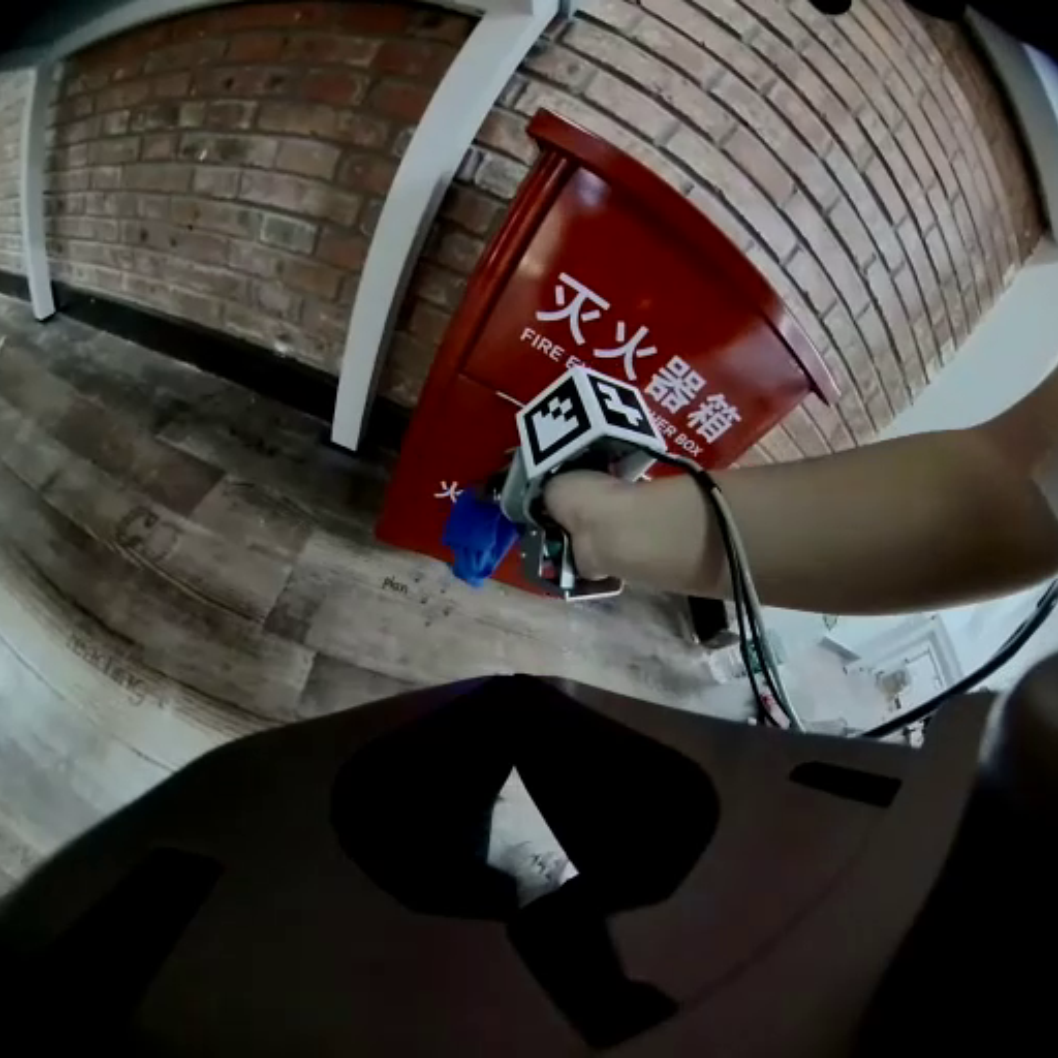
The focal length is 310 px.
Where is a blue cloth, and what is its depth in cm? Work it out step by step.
Location: (478, 530)
Edge pixels: (449, 520), (501, 558)
Size in the image = √((501 - 449)² + (558 - 520)²) = 64 px
Physical size ≈ 7.4 cm
Depth = focal length × physical size / size in the image = 310 × 7.4 / 64 = 35.8 cm
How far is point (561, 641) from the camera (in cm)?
54.9
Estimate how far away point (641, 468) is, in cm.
23.7
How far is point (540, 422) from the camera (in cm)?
22.4
